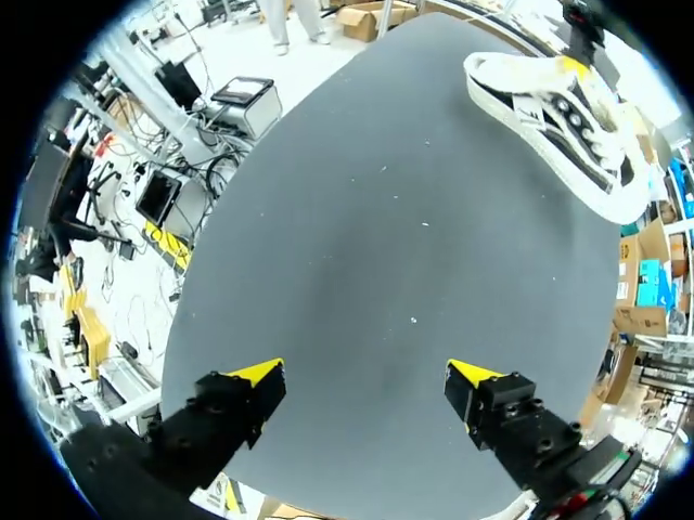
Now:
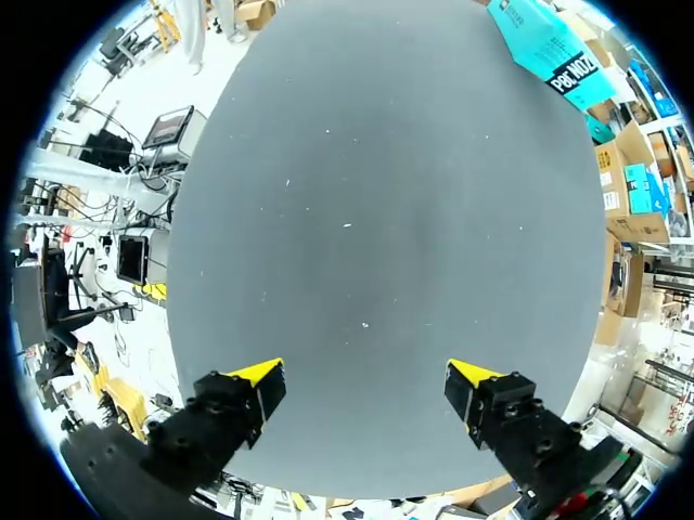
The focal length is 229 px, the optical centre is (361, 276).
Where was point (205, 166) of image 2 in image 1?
[303, 122]
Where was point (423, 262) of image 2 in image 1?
[477, 277]
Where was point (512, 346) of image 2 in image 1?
hidden
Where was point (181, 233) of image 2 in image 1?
[254, 169]
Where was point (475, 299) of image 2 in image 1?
[508, 326]
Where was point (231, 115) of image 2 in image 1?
[341, 92]
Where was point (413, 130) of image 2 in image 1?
[491, 168]
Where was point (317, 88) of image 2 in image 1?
[422, 103]
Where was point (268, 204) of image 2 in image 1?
[358, 177]
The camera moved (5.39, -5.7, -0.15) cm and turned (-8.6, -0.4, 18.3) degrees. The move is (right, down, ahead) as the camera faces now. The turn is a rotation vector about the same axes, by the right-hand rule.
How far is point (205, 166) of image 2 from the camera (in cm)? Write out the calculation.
In image 1: (303, 122)
Lens distortion: too large to triangulate
Depth by eye: about 19.7 cm
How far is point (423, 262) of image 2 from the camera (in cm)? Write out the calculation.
In image 1: (477, 277)
Lens distortion: too large to triangulate
Depth by eye: about 22.0 cm
